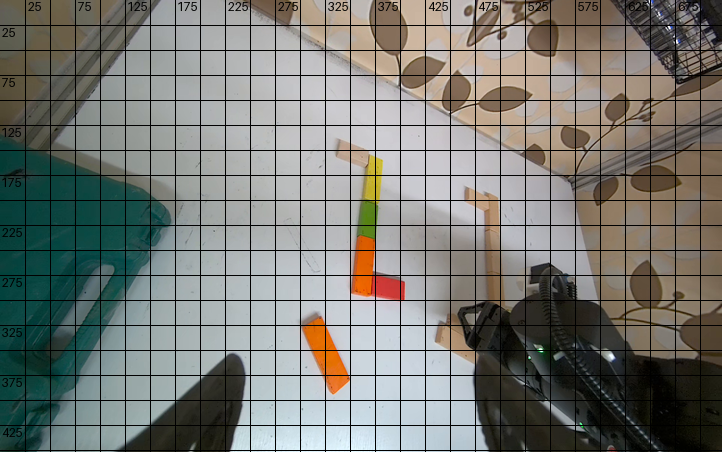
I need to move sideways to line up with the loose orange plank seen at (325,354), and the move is 4.7 cm left.
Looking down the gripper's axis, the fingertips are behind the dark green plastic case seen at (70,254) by 13.5 cm.
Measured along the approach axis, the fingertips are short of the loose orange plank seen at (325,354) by 17.0 cm.
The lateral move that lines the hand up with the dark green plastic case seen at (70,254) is 27.0 cm left.
